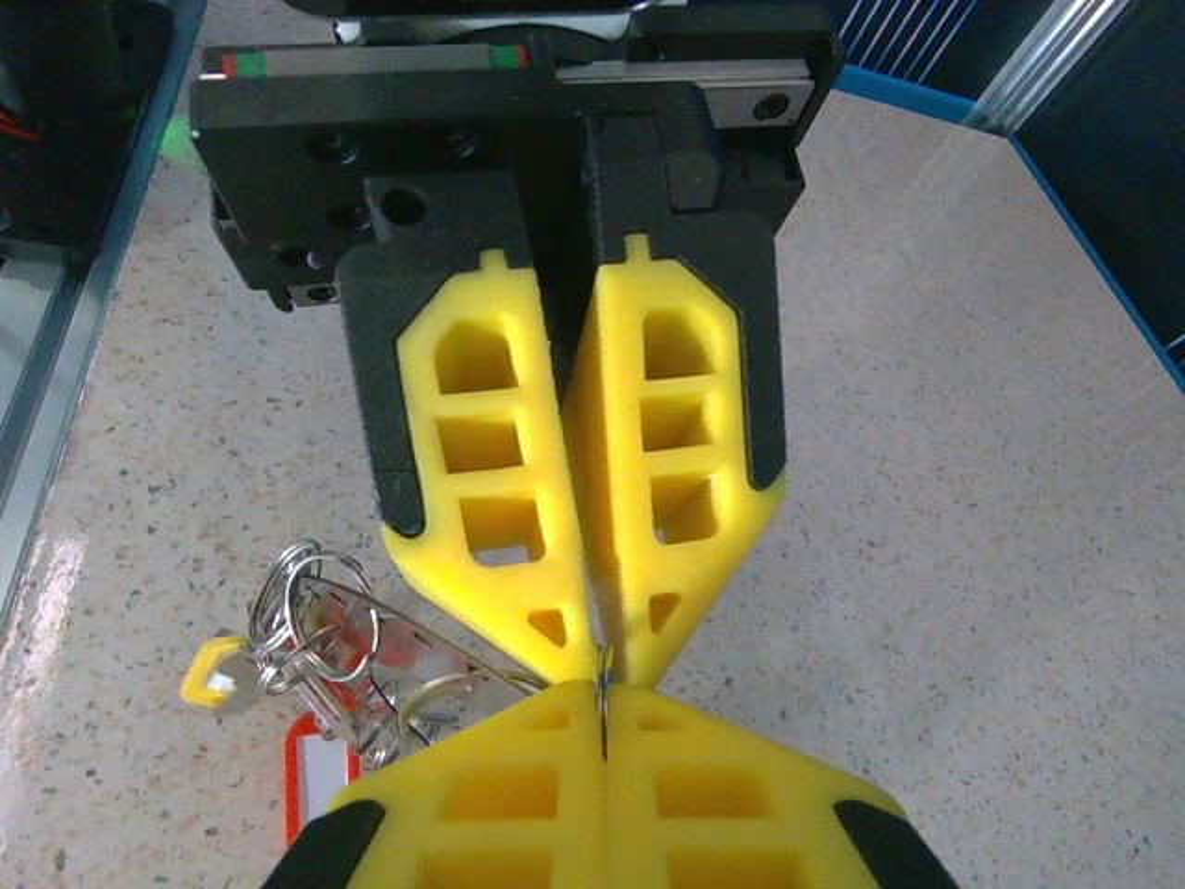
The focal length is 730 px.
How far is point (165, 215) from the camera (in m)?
0.337
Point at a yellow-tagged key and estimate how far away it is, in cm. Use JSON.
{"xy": [219, 684], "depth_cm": 22.9}
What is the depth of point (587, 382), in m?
0.111
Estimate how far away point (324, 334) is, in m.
0.329
